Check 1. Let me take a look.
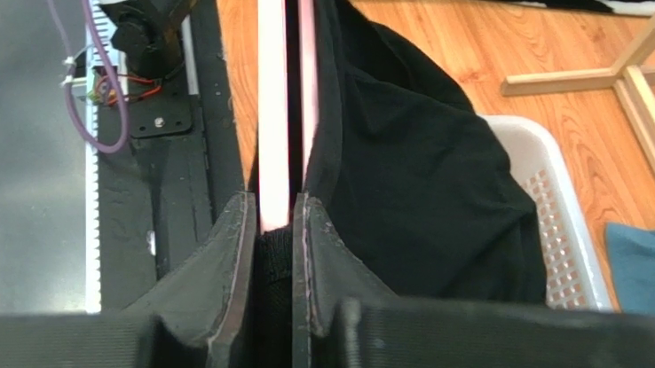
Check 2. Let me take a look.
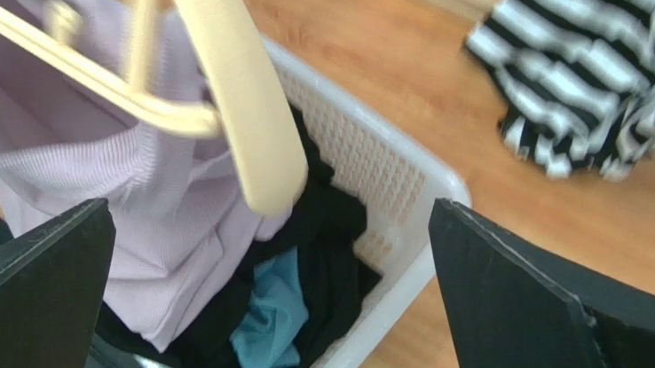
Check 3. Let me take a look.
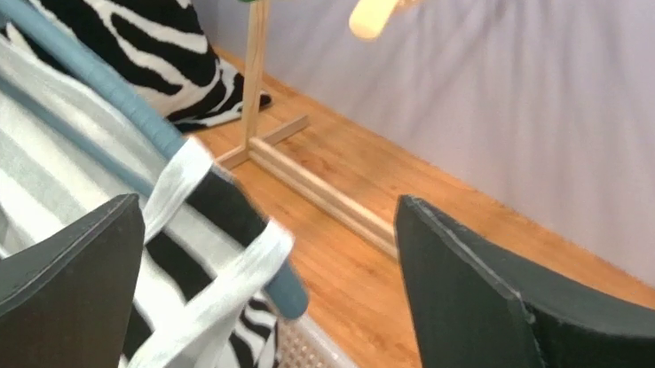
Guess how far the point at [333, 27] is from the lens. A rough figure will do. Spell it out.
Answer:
Ninety-five centimetres.
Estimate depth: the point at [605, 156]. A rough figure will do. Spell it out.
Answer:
Seventy-eight centimetres.
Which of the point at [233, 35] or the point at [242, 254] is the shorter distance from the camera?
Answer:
The point at [242, 254].
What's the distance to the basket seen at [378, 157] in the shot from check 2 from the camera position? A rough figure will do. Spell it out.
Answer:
Fifty centimetres.
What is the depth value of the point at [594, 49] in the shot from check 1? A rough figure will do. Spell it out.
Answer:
Seventy-two centimetres.
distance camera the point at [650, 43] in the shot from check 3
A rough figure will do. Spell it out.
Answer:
Sixty-nine centimetres.
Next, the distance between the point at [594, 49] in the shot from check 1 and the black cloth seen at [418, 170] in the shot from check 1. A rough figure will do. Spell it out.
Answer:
Thirty-eight centimetres.
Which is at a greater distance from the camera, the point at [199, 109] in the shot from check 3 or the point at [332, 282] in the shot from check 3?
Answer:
The point at [199, 109] in the shot from check 3.
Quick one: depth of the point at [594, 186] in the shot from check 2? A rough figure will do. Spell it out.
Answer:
Fifty-seven centimetres.
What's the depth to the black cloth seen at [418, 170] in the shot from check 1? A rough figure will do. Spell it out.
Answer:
Forty-nine centimetres.
